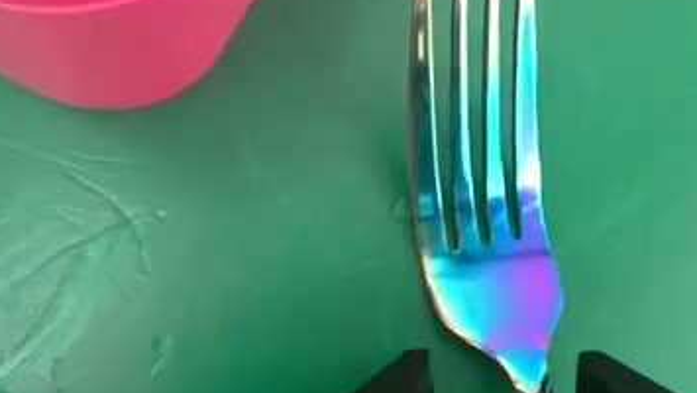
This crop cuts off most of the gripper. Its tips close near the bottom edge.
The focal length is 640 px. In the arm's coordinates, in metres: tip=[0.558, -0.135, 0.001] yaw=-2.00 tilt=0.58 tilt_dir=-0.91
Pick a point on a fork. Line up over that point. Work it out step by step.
Fork: pixel (487, 264)
Where the gripper would land: (499, 380)
Error right in the picture ≈ -0.008 m
Error up in the picture ≈ 0.017 m
Picture right, in the arm's axes = (cos(yaw), sin(yaw)) = (cos(-2.00), sin(-2.00)) = (-0.416, -0.909)
Picture up, in the arm's axes = (-sin(yaw), cos(yaw)) = (0.909, -0.416)
Move = error right × picture right + error up × picture up = -0.008 × (-0.416, -0.909) + 0.017 × (0.909, -0.416) = (0.019, 0.000) m
Target = tip + move = (0.558, -0.135) + (0.019, 0.000) = (0.577, -0.135) m
Distance to move = √(0.019² + 0.000²) = 0.019 m
Lined up already (within 0.02 m)? 0.019 < 0.02, so yes
